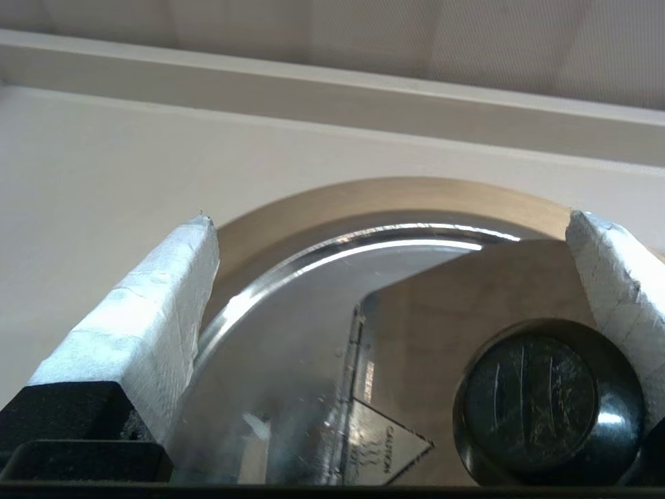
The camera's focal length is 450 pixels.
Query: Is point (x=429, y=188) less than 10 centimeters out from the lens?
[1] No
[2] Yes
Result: [1]
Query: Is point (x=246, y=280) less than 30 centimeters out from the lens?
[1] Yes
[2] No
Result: [1]
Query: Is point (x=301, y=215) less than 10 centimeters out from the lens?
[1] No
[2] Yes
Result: [1]
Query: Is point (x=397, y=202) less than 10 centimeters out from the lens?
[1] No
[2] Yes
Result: [1]
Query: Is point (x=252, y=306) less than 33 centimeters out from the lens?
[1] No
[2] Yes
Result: [2]
